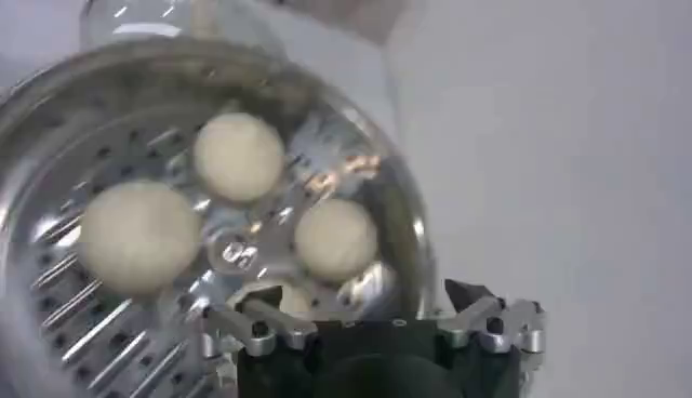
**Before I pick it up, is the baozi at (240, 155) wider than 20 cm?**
No

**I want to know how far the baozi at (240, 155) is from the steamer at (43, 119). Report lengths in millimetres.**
121

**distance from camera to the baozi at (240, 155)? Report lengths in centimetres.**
27.1

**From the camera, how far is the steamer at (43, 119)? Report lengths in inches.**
8.5

